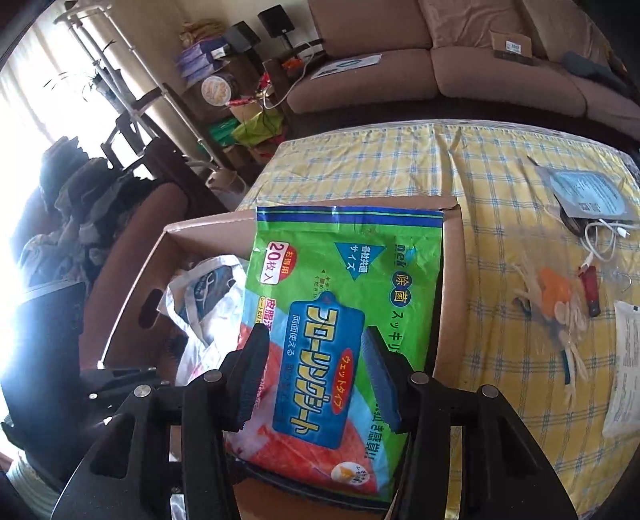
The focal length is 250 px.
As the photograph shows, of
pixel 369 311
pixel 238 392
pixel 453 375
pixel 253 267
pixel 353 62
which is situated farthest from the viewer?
pixel 353 62

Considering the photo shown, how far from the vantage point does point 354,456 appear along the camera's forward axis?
0.119 metres

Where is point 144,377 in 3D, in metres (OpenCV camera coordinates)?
(-0.135, 0.089, 0.147)

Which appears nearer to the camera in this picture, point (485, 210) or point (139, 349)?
point (485, 210)

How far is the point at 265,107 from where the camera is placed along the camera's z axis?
0.975 metres

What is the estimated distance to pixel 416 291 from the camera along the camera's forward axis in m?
0.137

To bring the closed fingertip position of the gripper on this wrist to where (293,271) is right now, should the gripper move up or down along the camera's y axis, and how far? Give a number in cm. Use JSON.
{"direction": "up", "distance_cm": 3.3}

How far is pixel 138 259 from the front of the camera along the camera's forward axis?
0.638 m

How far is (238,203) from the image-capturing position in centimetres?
112.3

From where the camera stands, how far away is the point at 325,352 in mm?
146

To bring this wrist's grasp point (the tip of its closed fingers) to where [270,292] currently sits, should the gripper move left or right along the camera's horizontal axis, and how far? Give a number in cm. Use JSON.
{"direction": "left", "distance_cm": 3.2}

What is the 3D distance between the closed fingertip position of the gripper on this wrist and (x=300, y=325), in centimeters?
2.8

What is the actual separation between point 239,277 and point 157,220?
63.6cm

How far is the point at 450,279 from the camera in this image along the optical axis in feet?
0.392

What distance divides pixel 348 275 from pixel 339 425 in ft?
0.314

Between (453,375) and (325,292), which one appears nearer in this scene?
(453,375)

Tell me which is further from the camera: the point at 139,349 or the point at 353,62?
the point at 353,62

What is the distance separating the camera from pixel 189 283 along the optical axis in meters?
0.288

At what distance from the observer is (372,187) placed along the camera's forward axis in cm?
31.4

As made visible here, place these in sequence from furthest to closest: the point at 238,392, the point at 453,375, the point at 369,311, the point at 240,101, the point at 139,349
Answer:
1. the point at 240,101
2. the point at 139,349
3. the point at 369,311
4. the point at 453,375
5. the point at 238,392

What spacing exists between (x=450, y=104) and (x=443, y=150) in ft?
1.952

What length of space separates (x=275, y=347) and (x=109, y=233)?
33.50 inches

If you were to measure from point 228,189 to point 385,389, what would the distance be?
1.152 metres

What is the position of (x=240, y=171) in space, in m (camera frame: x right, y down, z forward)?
(-0.461, -0.587, 1.411)

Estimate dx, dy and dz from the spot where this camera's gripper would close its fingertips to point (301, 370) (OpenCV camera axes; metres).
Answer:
(-0.009, 0.031, 0.018)

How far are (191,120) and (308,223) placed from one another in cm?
117.6

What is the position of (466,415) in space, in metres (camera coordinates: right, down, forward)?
(0.053, 0.052, 0.062)
